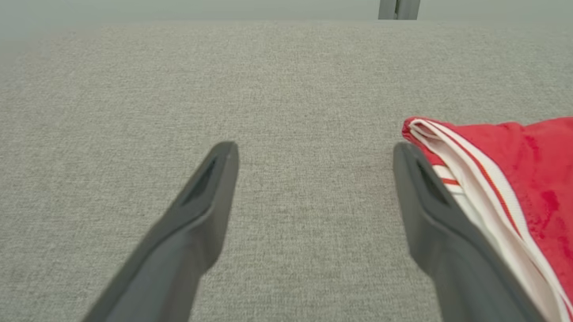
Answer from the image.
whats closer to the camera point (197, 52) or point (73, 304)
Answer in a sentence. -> The nearer one is point (73, 304).
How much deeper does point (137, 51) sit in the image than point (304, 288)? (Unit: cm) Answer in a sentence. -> It's 18.5 cm farther away.
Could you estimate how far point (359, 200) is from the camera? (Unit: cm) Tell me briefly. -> Somewhere near 22.1 cm.
